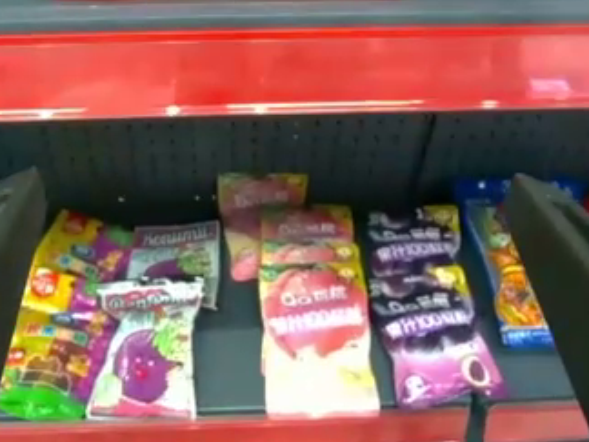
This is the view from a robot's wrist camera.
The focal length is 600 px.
### Looking at this photo, what's the depth of the surface at [268, 19] in millimeters? Roughly is fine. Spell it out.
Two hundred eighty-two millimetres

### What's the camera's distance to the surface at [37, 359] in millimeters? Roughly is fine. Spell it out.
Five hundred sixty-six millimetres

### Which is the more distant of the surface at [475, 271] and the surface at [415, 73]?
The surface at [475, 271]

